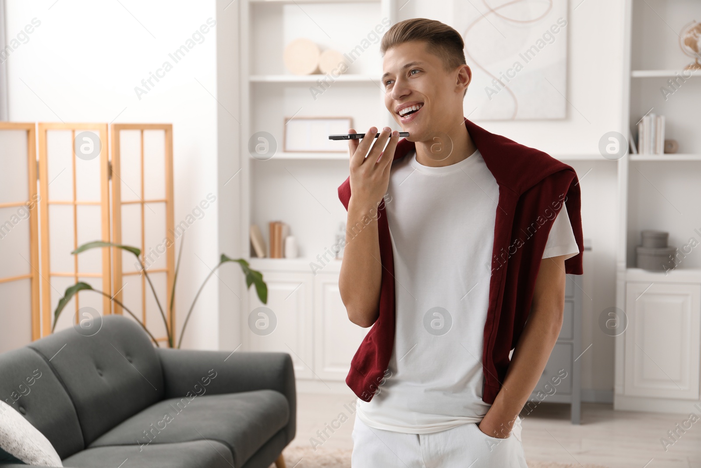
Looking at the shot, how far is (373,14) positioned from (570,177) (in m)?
3.28

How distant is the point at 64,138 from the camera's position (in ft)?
11.2

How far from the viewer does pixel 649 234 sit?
3695mm

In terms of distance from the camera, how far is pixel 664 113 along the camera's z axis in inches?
150

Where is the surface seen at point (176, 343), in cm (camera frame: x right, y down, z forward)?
(-109, 69, 390)

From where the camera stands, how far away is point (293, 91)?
4.23 m

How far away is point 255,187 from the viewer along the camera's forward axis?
4344 mm

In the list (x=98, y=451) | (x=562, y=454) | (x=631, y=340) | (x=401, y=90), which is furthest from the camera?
(x=631, y=340)

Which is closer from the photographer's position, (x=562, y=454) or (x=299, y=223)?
(x=562, y=454)

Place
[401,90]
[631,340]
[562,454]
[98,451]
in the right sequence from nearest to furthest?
[401,90], [98,451], [562,454], [631,340]

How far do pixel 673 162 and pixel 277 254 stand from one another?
2.58 meters

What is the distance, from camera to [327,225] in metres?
4.29

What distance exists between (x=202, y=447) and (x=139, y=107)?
242 cm

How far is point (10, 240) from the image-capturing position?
10.8 feet

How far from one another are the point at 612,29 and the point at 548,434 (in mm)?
2412

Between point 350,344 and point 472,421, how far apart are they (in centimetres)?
300

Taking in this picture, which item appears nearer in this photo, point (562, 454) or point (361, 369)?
point (361, 369)

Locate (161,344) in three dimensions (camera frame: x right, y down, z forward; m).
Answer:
(-1.16, 0.68, 3.81)

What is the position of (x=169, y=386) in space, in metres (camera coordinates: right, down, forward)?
(-0.85, 0.72, 2.93)

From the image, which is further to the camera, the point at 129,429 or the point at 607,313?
the point at 607,313

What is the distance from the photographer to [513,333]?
1.17 m

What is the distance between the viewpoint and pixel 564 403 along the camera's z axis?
3.85 metres

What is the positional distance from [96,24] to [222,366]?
7.81ft
